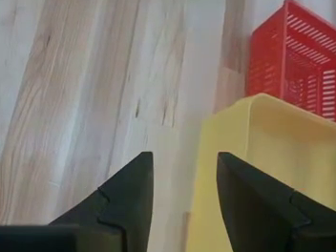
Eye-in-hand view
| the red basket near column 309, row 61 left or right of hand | Right. |
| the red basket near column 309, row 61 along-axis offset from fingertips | 285 millimetres. |
